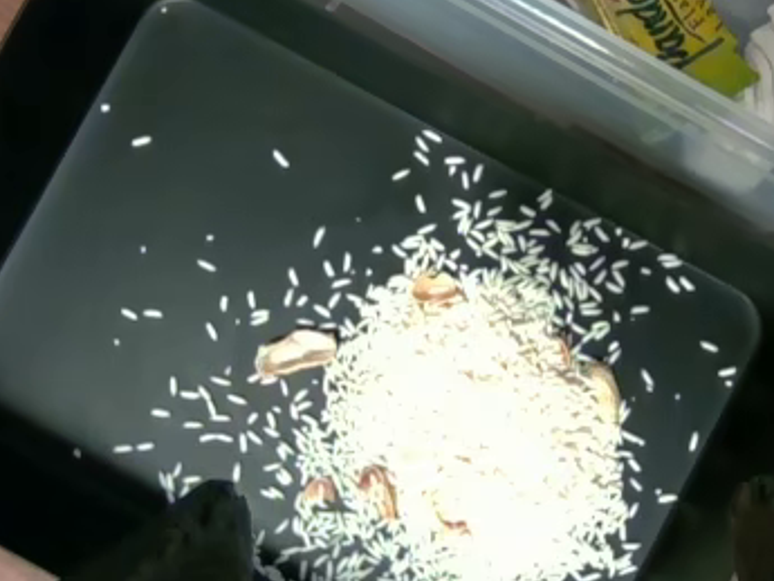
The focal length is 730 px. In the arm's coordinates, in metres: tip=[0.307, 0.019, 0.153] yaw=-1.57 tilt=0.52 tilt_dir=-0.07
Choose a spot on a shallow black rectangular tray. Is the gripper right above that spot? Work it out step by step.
Shallow black rectangular tray: at (57, 281)
Going straight down, the gripper lands at: (465, 384)
Gap right in the picture ≈ -0.145 m
Gap up in the picture ≈ 0.035 m
Picture right, in the arm's axes = (cos(yaw), sin(yaw)) = (cos(-1.57), sin(-1.57)) = (0.001, -1.000)
Picture up, in the arm's axes = (-sin(yaw), cos(yaw)) = (1.000, 0.001)
Move = gap right × picture right + gap up × picture up = -0.145 × (0.001, -1.000) + 0.035 × (1.000, 0.001) = (0.035, 0.145) m
Target = tip + move = (0.307, 0.019) + (0.035, 0.145) = (0.342, 0.164) m
Length of the move = √(0.035² + 0.145²) = 0.149 m
Lined up (within 0.02 m)? 0.149 ≥ 0.02, so no
